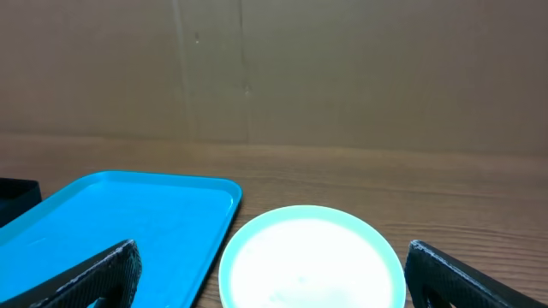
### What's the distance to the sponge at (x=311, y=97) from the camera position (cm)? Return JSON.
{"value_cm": null}

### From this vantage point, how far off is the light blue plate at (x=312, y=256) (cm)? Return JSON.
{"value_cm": 32.5}

